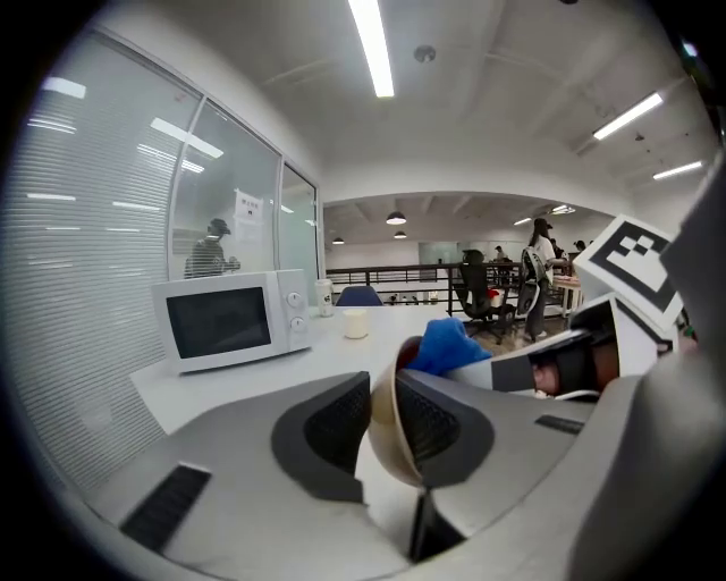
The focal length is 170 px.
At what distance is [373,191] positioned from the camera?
7.685 feet

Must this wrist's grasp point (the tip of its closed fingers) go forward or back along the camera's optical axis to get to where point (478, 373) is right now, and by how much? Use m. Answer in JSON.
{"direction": "back", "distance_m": 0.020}

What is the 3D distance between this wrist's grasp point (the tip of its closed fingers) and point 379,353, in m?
0.392

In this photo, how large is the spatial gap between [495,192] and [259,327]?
3.107 metres

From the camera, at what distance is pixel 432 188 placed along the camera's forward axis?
220.8 centimetres

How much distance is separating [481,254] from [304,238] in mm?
2164

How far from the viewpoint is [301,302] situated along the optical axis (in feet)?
1.506

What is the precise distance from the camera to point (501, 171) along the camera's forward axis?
1.965 meters

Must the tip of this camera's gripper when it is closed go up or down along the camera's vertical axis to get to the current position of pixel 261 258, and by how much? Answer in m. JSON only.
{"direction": "up", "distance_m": 0.314}

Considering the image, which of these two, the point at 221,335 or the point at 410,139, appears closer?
the point at 221,335

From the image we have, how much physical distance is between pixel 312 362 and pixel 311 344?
0.081m

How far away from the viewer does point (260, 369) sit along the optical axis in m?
0.381

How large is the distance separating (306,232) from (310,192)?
610 mm

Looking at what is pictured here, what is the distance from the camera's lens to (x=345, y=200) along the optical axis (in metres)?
2.454

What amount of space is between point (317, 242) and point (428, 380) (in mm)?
2573

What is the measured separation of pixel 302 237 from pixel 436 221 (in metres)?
3.103

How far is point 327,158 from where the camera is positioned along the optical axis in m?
2.357

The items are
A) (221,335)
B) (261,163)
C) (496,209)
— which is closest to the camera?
(221,335)

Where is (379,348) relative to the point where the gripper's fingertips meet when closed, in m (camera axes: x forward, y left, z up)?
(0.393, -0.014, -0.138)

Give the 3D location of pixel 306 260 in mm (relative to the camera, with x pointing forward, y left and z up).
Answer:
(2201, 877, 347)

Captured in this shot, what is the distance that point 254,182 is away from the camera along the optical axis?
4.021 ft

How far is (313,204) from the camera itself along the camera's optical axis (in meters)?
2.306

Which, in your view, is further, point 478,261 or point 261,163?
point 478,261

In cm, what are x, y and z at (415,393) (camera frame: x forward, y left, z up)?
(8.0, -2.3, -5.6)

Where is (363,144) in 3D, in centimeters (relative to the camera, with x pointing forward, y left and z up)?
(223.4, 13.5, 222.4)

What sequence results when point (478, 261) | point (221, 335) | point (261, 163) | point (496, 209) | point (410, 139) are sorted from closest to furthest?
point (221, 335) → point (261, 163) → point (478, 261) → point (410, 139) → point (496, 209)
